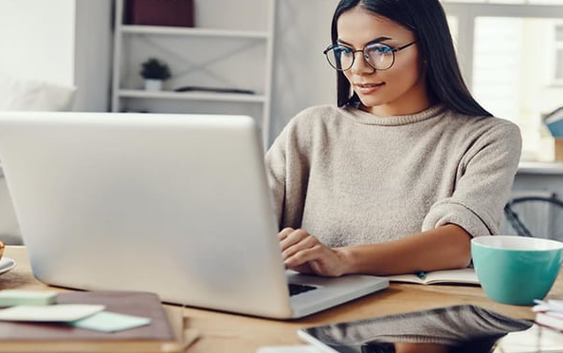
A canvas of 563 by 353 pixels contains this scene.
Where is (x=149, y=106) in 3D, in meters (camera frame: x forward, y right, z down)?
(4.25, -0.73, -0.39)

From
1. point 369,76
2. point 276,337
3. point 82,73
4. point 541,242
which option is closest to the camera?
point 276,337

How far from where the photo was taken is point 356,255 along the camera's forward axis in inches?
44.0

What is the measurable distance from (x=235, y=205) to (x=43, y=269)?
36 centimetres

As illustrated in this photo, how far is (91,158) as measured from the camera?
90cm

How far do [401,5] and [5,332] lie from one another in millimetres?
1000

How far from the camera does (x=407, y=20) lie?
4.75 feet

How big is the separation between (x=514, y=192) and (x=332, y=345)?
3.59 m

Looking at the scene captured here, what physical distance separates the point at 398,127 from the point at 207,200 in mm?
823

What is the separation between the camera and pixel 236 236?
0.84m

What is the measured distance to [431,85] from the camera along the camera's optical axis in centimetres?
156

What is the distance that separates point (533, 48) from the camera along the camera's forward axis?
4.27 metres

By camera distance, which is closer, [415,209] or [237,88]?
[415,209]

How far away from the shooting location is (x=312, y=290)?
3.18 ft

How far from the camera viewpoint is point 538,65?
168 inches

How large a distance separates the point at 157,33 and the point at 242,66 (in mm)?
496

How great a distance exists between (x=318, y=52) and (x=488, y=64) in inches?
38.0

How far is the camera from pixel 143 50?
13.9 feet

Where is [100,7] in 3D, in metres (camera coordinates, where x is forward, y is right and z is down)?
(3.96, -0.93, -0.88)

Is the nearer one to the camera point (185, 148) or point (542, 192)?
point (185, 148)

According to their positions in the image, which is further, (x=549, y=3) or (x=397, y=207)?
(x=549, y=3)

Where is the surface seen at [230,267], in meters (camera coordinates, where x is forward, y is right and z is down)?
(0.86, -0.06, 0.10)

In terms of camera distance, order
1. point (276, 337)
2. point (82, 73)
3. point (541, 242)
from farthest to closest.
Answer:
point (82, 73) → point (541, 242) → point (276, 337)
